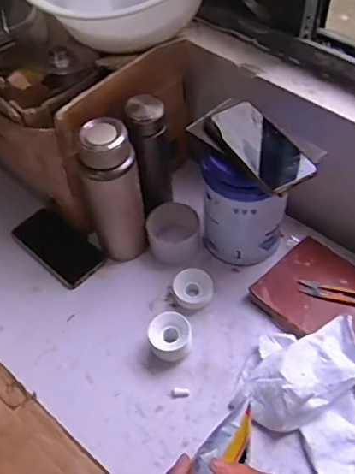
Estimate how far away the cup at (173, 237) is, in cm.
82.2
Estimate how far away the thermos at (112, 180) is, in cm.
76.5
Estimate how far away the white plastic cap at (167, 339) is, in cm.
73.0
